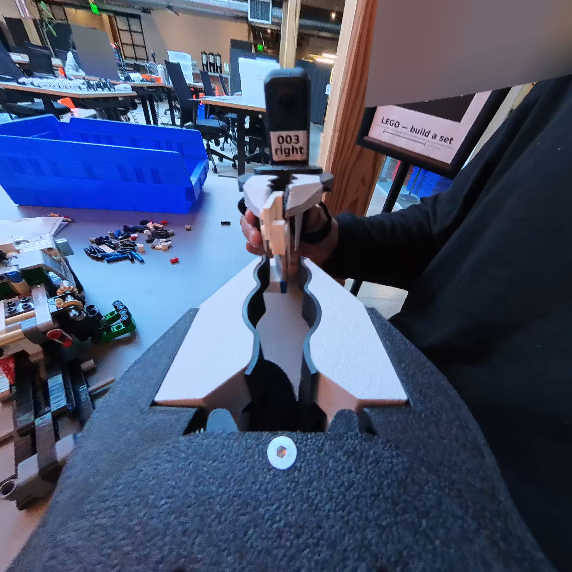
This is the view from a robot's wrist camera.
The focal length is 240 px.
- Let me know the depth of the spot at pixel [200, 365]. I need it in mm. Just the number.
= 72
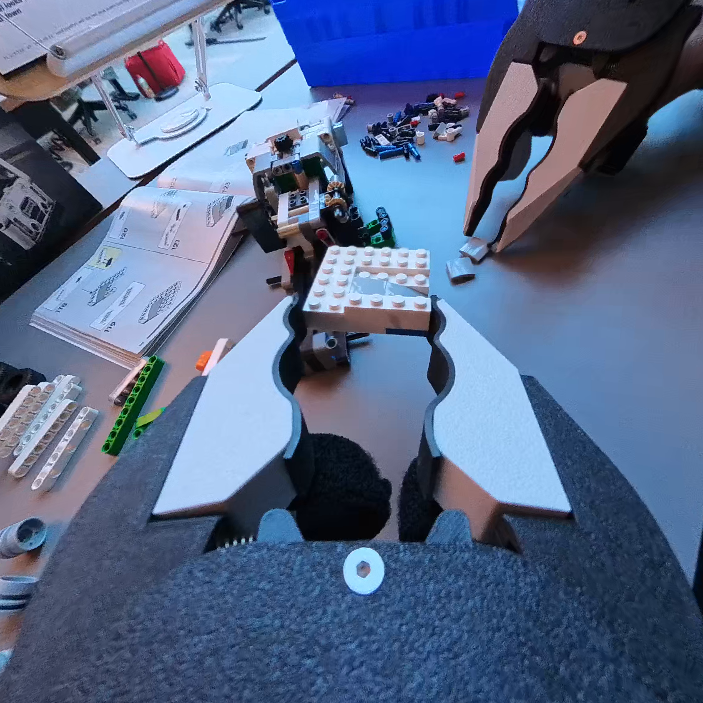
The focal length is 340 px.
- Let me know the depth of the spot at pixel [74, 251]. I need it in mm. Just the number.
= 400
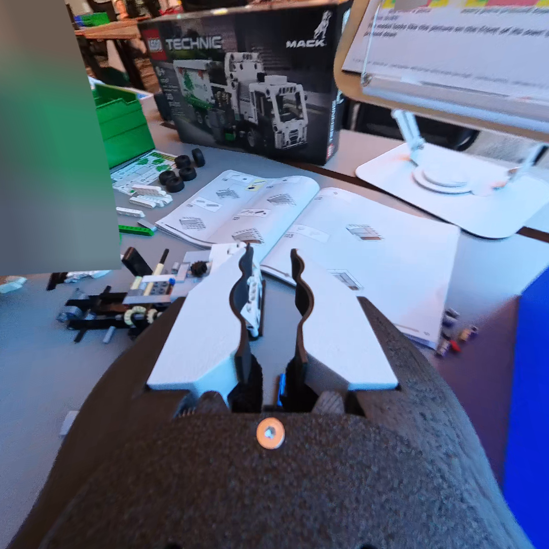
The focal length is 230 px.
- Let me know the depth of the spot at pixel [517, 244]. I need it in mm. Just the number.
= 265
